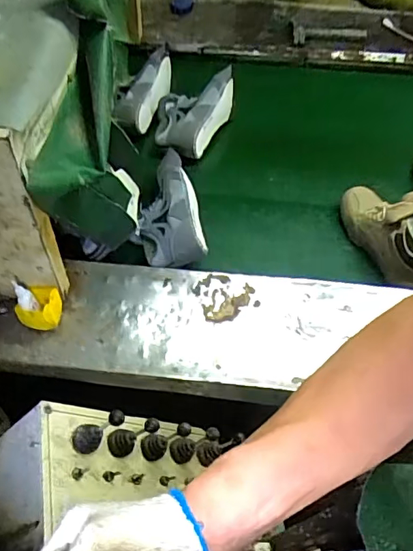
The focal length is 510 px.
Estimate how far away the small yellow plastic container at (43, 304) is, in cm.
86.5
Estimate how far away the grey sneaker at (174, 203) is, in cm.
101.9
